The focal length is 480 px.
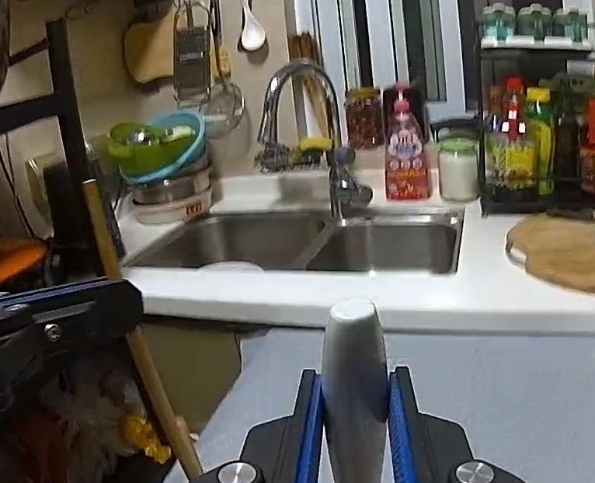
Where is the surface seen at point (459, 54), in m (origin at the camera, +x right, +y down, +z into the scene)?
(0.399, -0.482, 1.097)

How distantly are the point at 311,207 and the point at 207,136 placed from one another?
0.345 meters

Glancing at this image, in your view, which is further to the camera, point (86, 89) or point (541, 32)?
point (86, 89)

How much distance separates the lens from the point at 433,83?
3.816ft

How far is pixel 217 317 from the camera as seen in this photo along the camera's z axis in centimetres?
77.6

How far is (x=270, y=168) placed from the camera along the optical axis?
3.617 feet

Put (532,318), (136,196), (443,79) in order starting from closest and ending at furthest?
(532,318) < (443,79) < (136,196)

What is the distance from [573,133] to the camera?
0.886 metres

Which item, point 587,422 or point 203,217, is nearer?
point 587,422

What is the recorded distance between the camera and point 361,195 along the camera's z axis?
3.422 feet

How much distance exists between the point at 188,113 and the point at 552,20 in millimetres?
943

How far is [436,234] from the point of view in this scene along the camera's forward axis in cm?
99.3

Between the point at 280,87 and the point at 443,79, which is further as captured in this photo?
the point at 443,79

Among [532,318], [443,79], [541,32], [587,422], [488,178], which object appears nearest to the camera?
[587,422]

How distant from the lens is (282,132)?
124.0 cm

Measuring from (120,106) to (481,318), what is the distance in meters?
1.167

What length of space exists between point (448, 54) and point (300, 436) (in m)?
1.207

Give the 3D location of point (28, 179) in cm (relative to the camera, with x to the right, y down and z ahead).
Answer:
(-64.9, -15.4, 100.8)

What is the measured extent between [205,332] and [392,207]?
0.542 metres

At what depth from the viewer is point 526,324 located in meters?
0.591

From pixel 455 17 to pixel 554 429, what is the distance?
1.015 meters

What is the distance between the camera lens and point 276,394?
588 millimetres

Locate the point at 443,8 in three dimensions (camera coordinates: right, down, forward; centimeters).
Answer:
(35.6, -60.3, 107.3)
